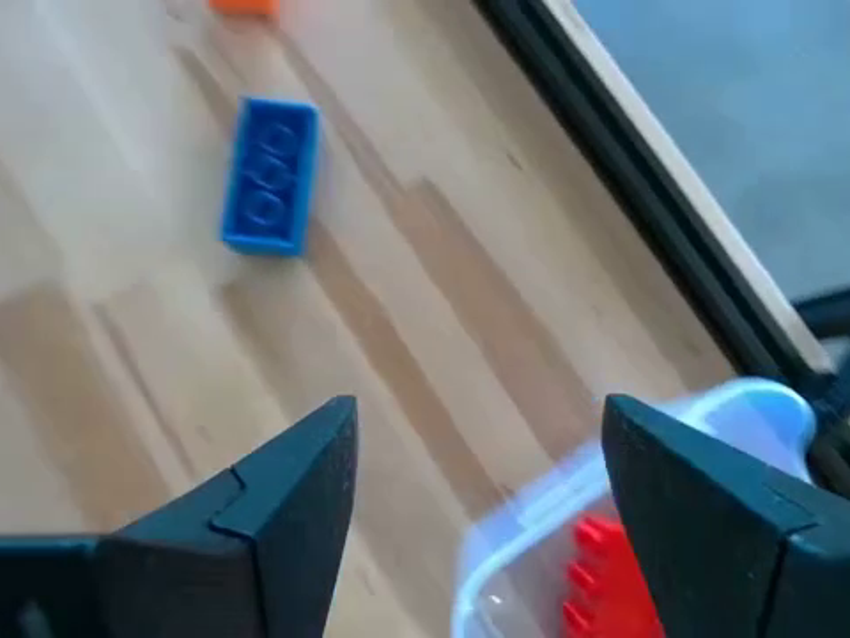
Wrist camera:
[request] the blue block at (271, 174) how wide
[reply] Close to 3.5 centimetres.
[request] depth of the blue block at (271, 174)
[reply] Depth: 25.0 centimetres.
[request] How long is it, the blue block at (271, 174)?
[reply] I'd guess 6.8 centimetres.
